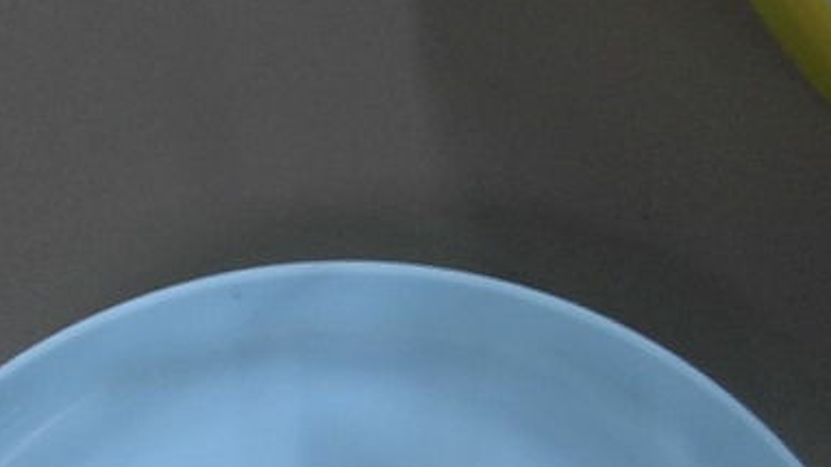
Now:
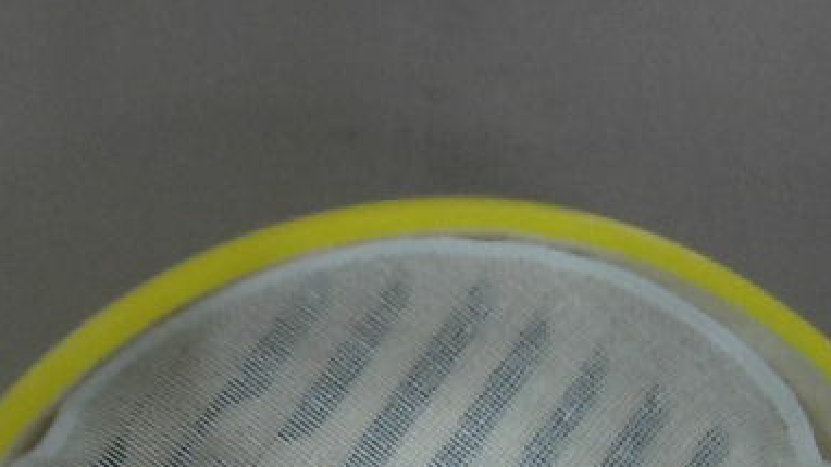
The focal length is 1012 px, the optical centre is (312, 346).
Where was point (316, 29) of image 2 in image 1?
out of view
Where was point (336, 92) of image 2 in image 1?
out of view
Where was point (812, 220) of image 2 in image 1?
out of view
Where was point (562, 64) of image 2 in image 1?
out of view
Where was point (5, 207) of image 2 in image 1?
out of view
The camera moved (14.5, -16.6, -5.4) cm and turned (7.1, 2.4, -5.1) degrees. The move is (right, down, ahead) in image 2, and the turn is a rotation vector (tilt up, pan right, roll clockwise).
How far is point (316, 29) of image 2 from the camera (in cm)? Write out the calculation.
Match in image 1: out of view, so can't triangulate
Depth by eye ≈ 25.1 cm
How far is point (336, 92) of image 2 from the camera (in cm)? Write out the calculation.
Match in image 1: out of view, so can't triangulate
Depth by eye ≈ 25.0 cm
